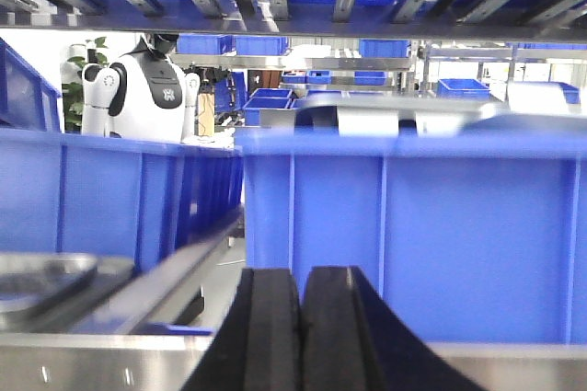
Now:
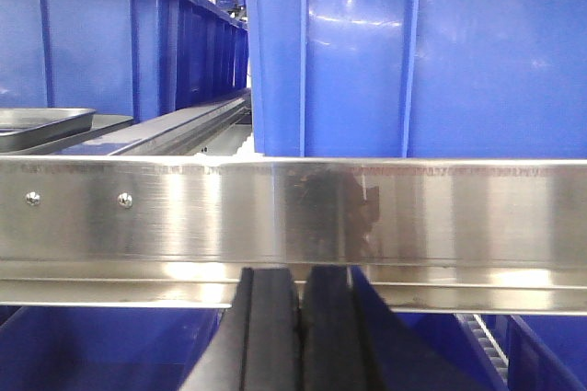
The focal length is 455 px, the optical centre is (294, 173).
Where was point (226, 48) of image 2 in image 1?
[224, 176]
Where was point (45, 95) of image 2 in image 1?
[55, 240]
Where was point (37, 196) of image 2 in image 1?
[51, 386]
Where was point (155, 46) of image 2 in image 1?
[160, 198]
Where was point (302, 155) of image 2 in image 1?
hidden
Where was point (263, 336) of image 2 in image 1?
on the gripper
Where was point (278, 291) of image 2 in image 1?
on the gripper
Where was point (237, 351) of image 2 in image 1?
on the gripper
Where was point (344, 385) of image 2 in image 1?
on the gripper
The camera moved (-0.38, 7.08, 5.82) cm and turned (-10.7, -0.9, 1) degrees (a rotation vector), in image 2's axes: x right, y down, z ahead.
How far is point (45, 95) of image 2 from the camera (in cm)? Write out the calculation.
In image 1: (55, 240)
Lens distortion: small
With the camera's turn undone = (55, 240) rotated by (10.7, 0.9, -1) degrees = (67, 158)
Parallax in y = 158 - 95 = 63 px
Pixels from centre = 158 - 173 = -15 px
Depth = (focal length * move down - pixels from centre * move ahead) / parallax = (455 * 7.08 - (-15) * 5.82) / 63 = (3221.4 - (-87.3)) / 63 = 3308.7 / 63 = 52.5 cm
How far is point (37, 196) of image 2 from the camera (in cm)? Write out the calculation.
In image 1: (51, 386)
Lens distortion: small
With the camera's turn undone = (51, 386) rotated by (10.7, 0.9, -1) degrees = (78, 292)
Parallax in y = 292 - 196 = 96 px
Pixels from centre = 292 - 173 = 119 px
Depth = (focal length * move down - pixels from centre * move ahead) / parallax = (455 * 7.08 - 119 * 5.82) / 96 = (3221.4 - 692.58) / 96 = 2528.82 / 96 = 26.3 cm
